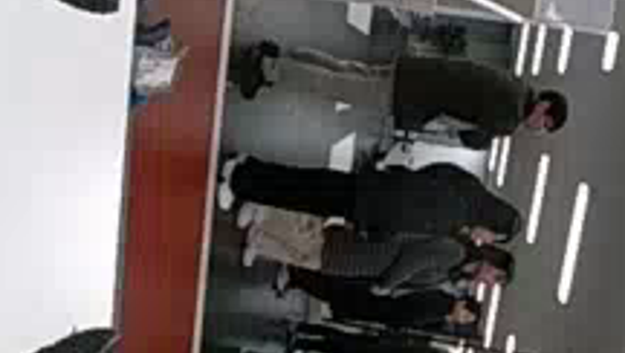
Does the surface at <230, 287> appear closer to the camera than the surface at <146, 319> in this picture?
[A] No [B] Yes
[A] No
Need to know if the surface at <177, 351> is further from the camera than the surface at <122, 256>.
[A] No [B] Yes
[B] Yes
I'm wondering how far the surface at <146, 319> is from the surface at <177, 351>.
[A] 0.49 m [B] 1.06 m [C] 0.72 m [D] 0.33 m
[A] 0.49 m
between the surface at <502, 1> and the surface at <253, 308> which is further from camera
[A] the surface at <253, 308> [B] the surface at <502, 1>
[A] the surface at <253, 308>
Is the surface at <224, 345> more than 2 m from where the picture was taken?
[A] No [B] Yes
[B] Yes
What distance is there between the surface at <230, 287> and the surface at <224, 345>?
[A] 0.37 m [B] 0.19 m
[A] 0.37 m
